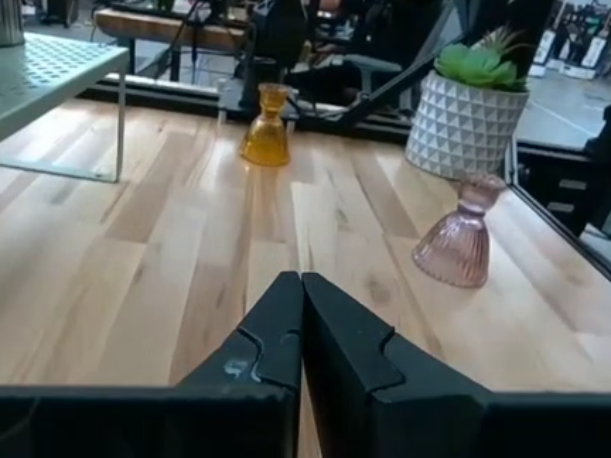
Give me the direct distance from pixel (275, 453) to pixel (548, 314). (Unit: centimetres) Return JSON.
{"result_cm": 45.7}
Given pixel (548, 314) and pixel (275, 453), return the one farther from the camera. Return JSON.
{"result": "pixel (548, 314)"}
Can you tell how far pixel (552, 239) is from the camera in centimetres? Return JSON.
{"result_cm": 57.9}
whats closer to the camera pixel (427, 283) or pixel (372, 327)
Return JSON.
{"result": "pixel (372, 327)"}
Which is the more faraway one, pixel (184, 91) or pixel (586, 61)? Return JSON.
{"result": "pixel (586, 61)"}
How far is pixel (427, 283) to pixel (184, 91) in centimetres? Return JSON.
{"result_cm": 53.2}
